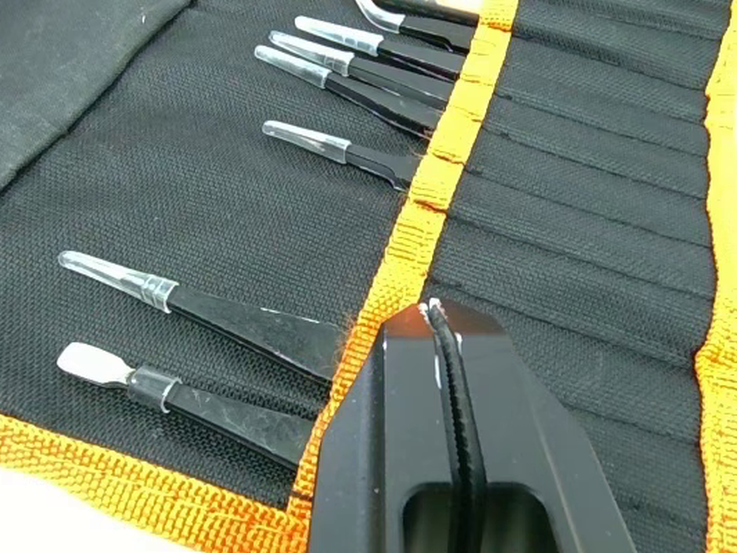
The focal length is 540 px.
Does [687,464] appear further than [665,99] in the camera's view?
No

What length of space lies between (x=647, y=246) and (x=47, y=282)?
12.4 cm

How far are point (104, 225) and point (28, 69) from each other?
5.3 cm

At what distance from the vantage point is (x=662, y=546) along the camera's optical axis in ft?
0.281

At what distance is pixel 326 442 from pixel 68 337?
0.061m

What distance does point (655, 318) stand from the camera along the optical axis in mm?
106

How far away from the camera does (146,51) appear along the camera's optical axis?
5.54 inches

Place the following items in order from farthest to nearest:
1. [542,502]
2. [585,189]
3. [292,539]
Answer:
[585,189], [292,539], [542,502]

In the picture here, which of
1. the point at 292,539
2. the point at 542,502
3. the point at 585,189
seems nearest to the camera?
the point at 542,502

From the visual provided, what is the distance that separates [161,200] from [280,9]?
0.073 metres

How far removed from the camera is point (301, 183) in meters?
0.124

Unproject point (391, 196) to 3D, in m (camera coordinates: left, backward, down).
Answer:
(-0.005, -0.123, -0.018)

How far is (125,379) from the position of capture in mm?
97

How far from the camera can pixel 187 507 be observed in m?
0.086

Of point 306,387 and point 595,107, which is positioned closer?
point 306,387

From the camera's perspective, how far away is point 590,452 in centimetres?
6.4

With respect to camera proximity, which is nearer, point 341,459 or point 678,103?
point 341,459

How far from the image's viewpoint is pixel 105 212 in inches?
4.55

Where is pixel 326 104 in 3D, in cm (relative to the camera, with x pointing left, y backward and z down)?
(1.0, -13.7, -4.3)

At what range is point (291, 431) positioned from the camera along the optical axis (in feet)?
0.304

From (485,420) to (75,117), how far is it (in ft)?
0.387

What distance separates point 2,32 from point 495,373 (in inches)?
5.86

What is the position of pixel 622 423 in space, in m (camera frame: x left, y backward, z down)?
(-0.046, -0.097, 0.027)
